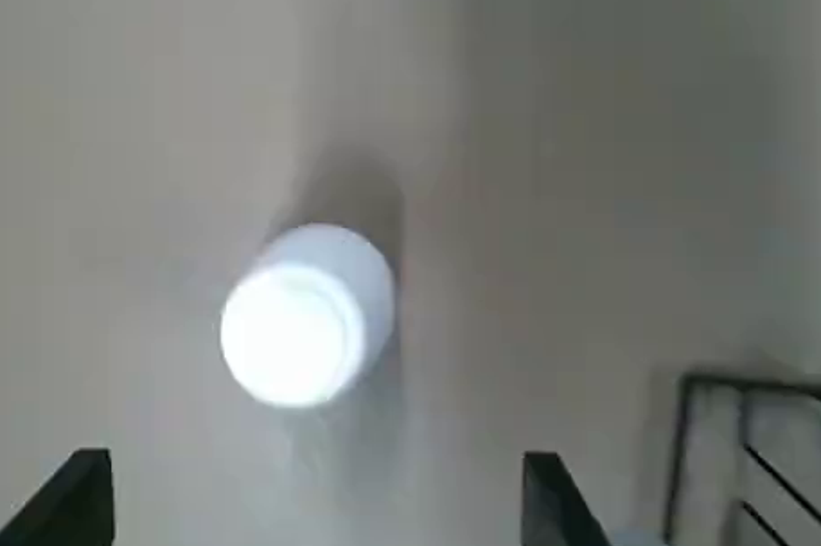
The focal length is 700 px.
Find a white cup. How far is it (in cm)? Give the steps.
Position in the image: (306, 311)
Endpoints: (254, 262), (363, 371)
Span in the image = sqrt((363 - 254)^2 + (371 - 262)^2) = 154 px
Real span: about 5.9 cm
Distance from the camera = focal length * real span / span in the image = 700 * 5.9 / 154 = 26.8 cm
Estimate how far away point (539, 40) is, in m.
0.328
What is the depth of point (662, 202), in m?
0.329
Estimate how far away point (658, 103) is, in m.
0.326
